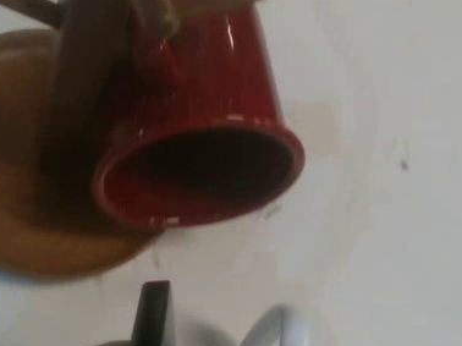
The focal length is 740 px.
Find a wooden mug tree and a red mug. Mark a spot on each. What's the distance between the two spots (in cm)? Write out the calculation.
Wooden mug tree: pixel (3, 152), depth ≈ 39.4 cm
Red mug: pixel (201, 149), depth ≈ 39.8 cm
Gap in the image plane ≈ 10.5 cm
Depth gap = 39.8 - 39.4 = 0.4 cm
Distance = √(gap in the image plane² + depth gap²) = √(10.5² + 0.4²) = 10.5 cm
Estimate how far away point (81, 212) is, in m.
0.40
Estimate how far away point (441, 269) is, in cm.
46.7
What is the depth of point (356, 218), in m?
0.46
